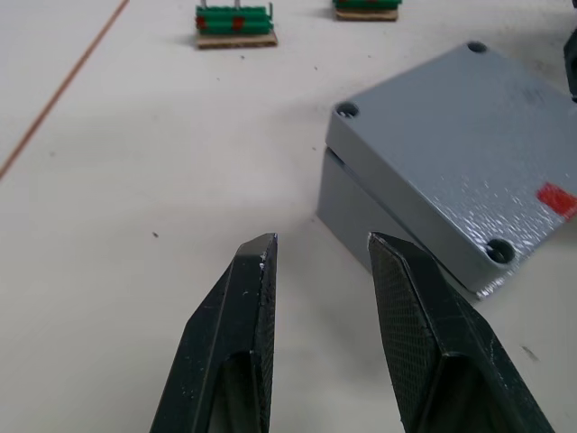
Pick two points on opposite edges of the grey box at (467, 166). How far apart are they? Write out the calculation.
True span ≈ 7.0 cm
Edges: (329, 128), (544, 187)
Apparent span = √((544 − 329)² + (187 − 128)²) = 223 px
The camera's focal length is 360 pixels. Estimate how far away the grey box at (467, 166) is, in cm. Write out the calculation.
Distance from the camera = focal length × true span ÷ apparent span = 360 × 7.0 ÷ 223 = 11.3 cm
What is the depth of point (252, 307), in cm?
6.5
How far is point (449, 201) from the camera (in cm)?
10.3
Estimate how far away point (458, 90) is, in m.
0.128
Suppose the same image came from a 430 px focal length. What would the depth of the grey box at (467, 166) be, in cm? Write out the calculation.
Distance from the camera = focal length × true span ÷ apparent span = 430 × 7.0 ÷ 223 = 13.5 cm
